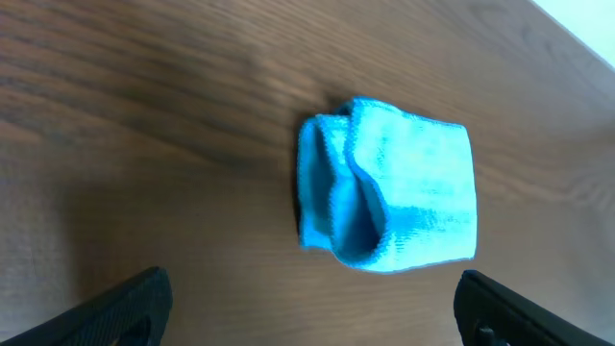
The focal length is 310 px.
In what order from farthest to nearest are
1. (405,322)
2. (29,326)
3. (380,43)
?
1. (380,43)
2. (405,322)
3. (29,326)

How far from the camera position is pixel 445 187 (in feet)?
0.769

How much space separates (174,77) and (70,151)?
6.5 centimetres

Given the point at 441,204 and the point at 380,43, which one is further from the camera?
the point at 380,43

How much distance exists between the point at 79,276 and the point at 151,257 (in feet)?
0.097

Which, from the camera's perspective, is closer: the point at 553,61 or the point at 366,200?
the point at 366,200

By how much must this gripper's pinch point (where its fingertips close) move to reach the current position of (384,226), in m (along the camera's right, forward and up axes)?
(0.041, 0.073, 0.005)

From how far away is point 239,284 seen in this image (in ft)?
0.574

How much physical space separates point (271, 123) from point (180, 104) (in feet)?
0.186

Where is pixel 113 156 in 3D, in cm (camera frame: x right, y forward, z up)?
(-9.7, 15.4, 0.9)

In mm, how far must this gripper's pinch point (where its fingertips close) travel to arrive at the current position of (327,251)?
117

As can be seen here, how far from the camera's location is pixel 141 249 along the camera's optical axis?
0.153 m

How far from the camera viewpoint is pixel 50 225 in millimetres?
136

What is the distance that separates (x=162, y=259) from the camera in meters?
0.157

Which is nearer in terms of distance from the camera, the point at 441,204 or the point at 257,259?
the point at 257,259

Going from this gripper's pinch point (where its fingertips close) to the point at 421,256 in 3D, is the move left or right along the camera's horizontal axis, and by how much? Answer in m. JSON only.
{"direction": "right", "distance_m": 0.072}

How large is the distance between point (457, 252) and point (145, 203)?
0.212 meters

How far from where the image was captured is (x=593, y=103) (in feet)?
1.997

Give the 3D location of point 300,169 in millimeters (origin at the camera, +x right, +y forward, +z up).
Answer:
(-6, 199, 2)

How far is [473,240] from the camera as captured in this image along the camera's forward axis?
0.246 metres

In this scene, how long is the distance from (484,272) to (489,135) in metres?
0.157

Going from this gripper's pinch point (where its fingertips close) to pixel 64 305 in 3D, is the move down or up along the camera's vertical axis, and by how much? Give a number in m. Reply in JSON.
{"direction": "down", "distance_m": 0.023}

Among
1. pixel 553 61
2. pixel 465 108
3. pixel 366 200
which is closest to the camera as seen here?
pixel 366 200

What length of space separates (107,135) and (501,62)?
1.511 feet

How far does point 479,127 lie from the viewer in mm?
351

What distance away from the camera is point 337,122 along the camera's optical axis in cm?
18.8

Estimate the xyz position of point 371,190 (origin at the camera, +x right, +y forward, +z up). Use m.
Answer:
(0.035, 0.180, -0.010)
